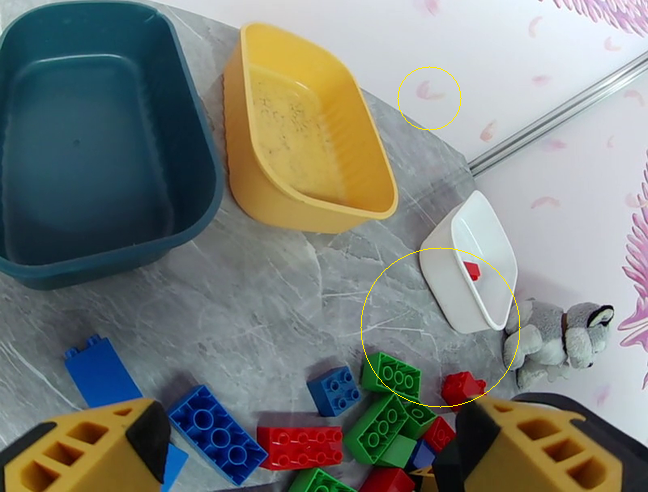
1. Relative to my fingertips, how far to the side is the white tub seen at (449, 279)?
Right 161 mm
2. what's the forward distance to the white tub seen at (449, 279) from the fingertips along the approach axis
Roughly 269 mm
